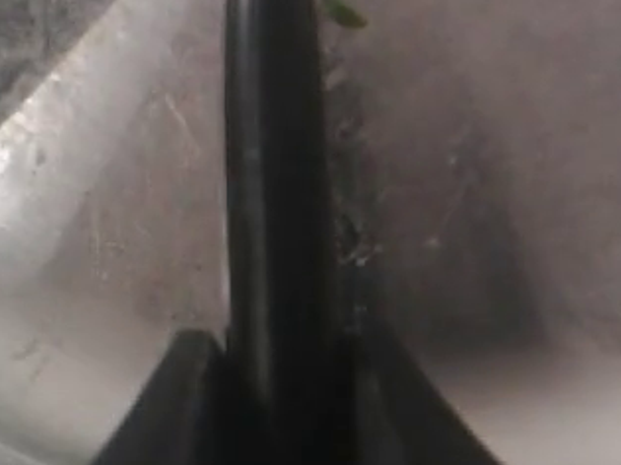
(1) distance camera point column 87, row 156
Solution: Its depth is about 157 millimetres.
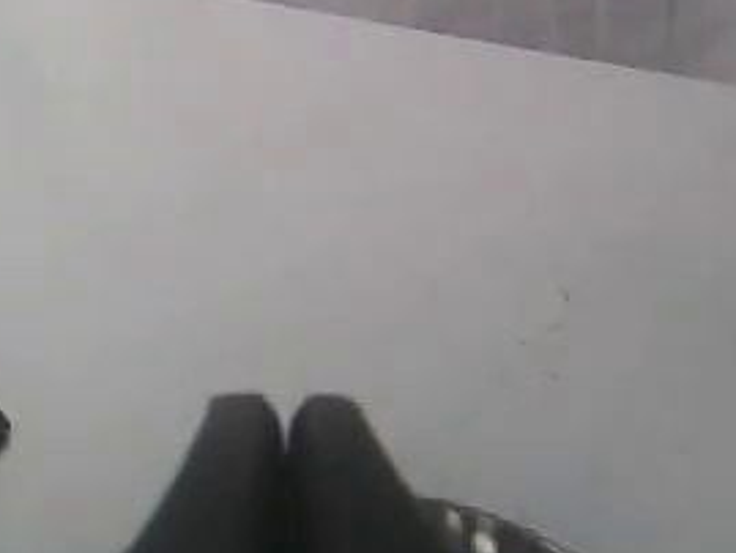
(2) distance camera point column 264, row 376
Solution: Its depth is about 630 millimetres.
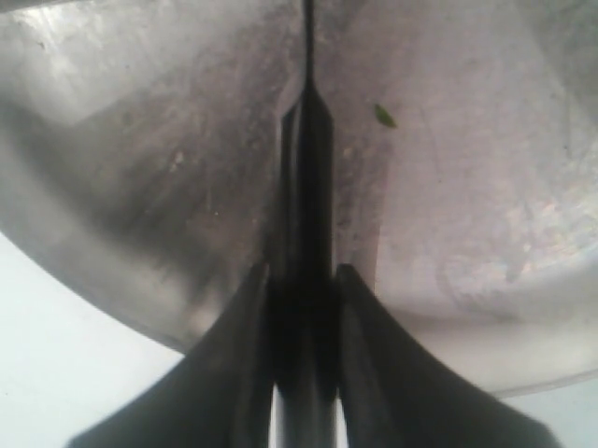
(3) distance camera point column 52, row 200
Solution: Its depth is about 120 millimetres.
